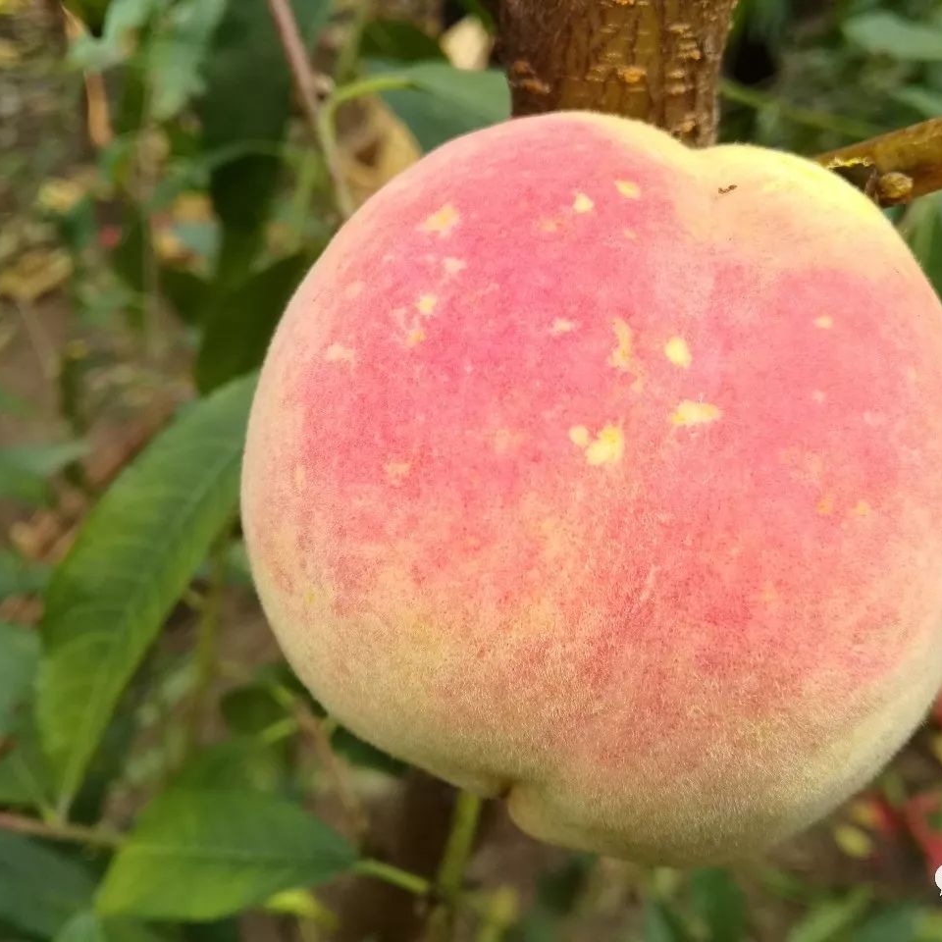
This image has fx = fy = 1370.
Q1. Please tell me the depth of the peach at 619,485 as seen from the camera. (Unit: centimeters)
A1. About 15.0 centimeters.

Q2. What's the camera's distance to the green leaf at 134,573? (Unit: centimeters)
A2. 18.9 centimeters, roughly.

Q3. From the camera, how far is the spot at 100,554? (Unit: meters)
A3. The spot at 100,554 sits about 0.189 meters away.

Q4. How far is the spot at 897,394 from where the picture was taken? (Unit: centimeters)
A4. The depth is 15.3 centimeters.

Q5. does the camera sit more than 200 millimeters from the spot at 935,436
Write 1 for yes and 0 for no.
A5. 0

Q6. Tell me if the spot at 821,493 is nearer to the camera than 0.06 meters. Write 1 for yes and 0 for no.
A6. 0

